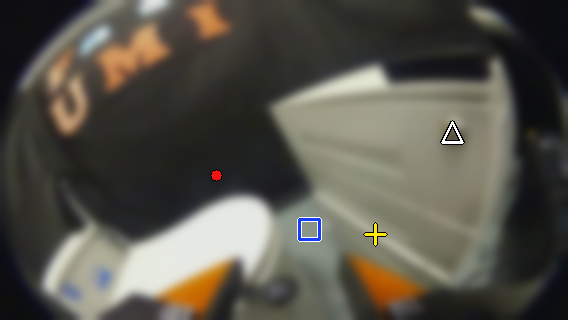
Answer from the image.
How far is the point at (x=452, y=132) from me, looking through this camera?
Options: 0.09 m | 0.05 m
0.09 m
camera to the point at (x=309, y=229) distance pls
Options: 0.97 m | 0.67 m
0.97 m
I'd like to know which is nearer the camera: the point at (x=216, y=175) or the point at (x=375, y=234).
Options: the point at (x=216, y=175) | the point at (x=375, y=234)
the point at (x=375, y=234)
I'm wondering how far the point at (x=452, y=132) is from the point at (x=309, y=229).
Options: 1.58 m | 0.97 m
0.97 m
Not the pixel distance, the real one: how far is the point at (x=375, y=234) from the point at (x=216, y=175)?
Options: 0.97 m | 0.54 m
0.97 m
